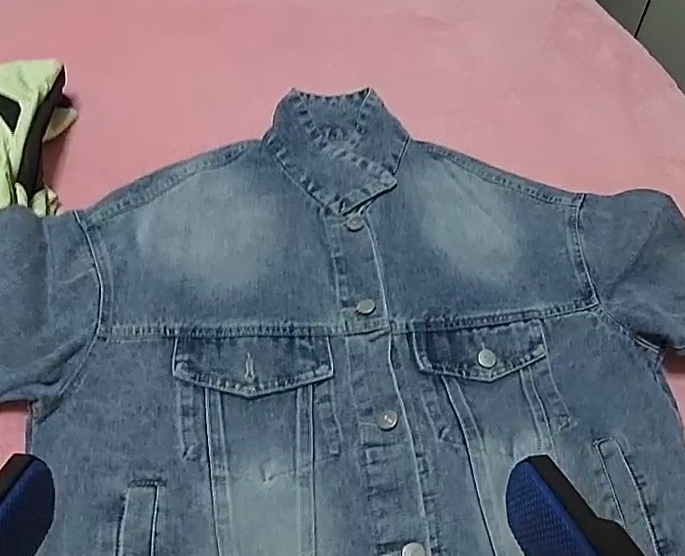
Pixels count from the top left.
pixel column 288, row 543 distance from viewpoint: 33.1 cm
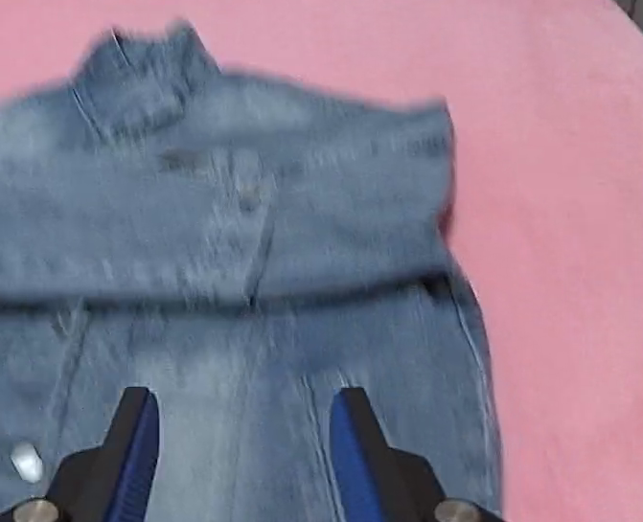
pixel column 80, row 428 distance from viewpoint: 31.1 cm
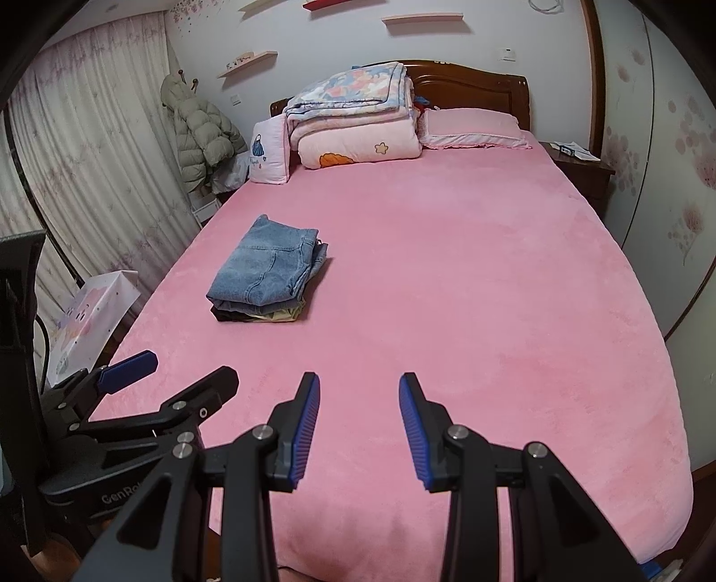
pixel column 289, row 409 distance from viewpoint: 9.8 cm
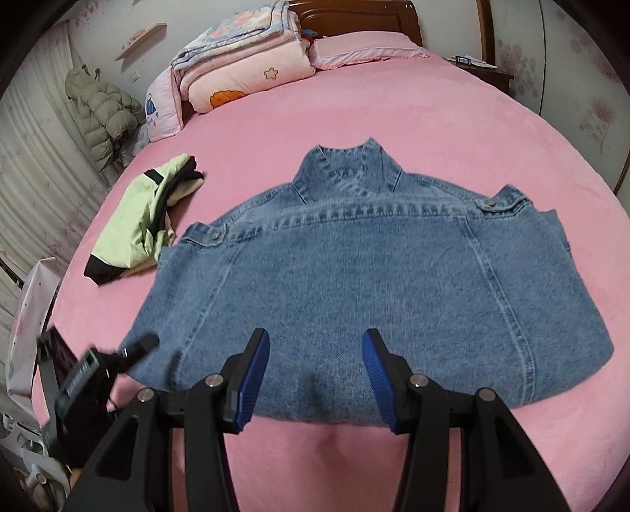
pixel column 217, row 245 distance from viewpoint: 30.9 cm
